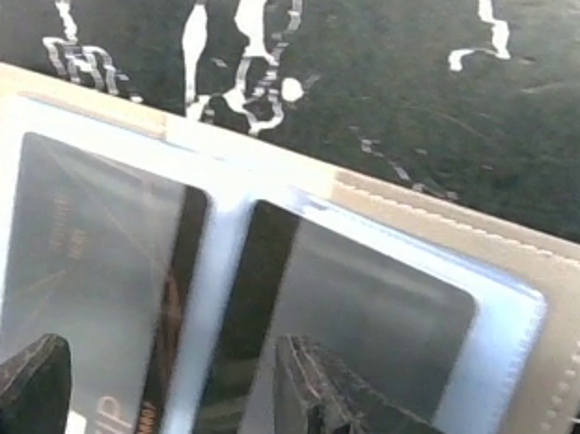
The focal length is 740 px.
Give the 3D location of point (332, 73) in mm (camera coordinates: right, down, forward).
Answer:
(8, -30, 156)

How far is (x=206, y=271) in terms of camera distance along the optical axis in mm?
166

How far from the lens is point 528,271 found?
0.145 meters

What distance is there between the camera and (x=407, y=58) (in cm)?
14.9

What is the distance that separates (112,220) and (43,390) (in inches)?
2.46

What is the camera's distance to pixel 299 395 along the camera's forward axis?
108mm

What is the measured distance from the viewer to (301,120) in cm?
16.1

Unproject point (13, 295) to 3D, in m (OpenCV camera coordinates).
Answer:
(-0.073, 0.021, 0.188)

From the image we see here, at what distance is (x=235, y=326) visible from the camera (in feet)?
0.541

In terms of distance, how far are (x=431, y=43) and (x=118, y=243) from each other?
0.083 meters

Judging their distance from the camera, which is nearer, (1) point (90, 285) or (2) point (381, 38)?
(2) point (381, 38)

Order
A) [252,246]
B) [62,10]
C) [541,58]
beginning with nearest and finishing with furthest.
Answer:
[541,58]
[252,246]
[62,10]

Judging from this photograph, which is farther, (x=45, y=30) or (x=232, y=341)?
(x=45, y=30)

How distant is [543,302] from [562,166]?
0.026 meters

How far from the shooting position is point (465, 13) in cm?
14.4

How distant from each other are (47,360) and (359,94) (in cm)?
8.2

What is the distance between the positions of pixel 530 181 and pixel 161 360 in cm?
9.1

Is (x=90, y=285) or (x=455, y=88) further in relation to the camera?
(x=90, y=285)

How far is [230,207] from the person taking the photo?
163 mm

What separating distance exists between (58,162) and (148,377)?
5.7cm

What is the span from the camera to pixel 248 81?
0.165 m

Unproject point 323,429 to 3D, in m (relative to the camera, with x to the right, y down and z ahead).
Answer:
(0.004, 0.027, 0.094)

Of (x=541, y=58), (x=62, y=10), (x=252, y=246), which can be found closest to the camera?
(x=541, y=58)
